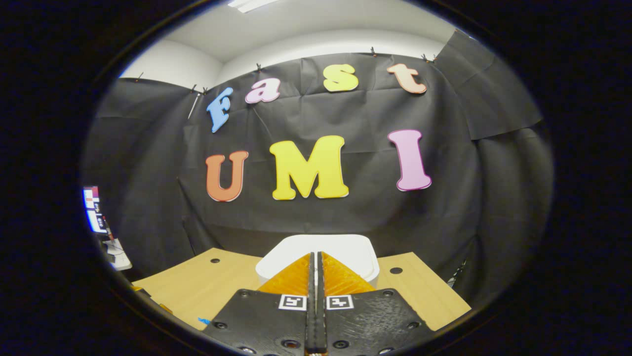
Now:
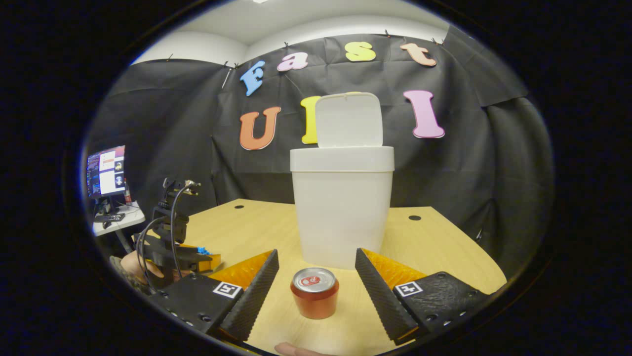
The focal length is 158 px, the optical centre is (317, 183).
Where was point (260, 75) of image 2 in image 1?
[227, 107]
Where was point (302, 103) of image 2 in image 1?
[271, 149]
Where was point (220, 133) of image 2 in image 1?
[186, 176]
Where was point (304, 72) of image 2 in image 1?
[274, 107]
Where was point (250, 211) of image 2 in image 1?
[227, 267]
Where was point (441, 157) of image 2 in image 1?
[425, 205]
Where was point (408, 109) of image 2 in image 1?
[393, 155]
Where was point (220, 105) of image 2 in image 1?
[186, 140]
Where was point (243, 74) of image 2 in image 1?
[210, 104]
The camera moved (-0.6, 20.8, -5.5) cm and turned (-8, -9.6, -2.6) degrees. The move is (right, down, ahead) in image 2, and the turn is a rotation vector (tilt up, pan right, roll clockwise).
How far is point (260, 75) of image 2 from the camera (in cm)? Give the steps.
In image 1: (227, 107)
Lens distortion: too large to triangulate
Depth ≈ 84.1 cm
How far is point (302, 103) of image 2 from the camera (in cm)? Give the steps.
In image 1: (271, 149)
Lens distortion: too large to triangulate
Depth ≈ 78.8 cm
